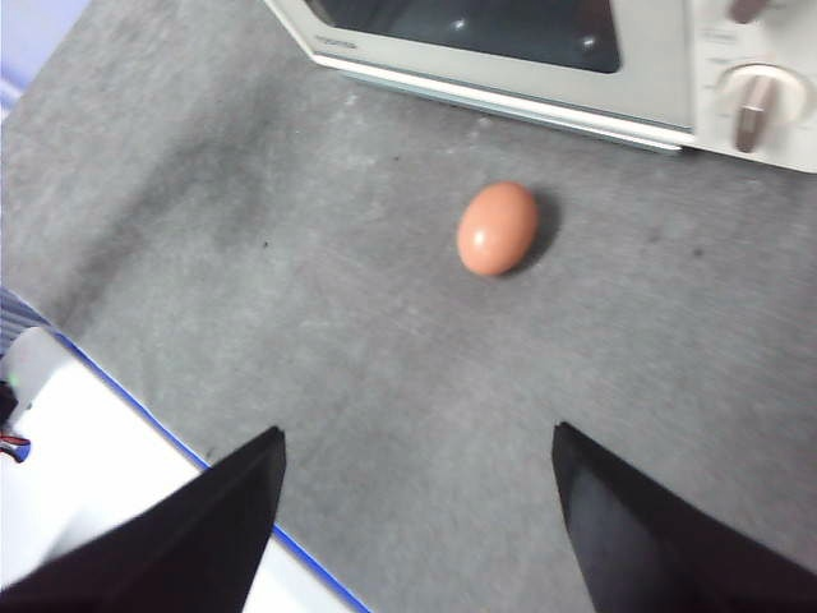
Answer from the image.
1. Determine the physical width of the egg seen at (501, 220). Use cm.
4.3 cm.
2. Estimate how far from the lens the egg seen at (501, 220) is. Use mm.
329 mm.
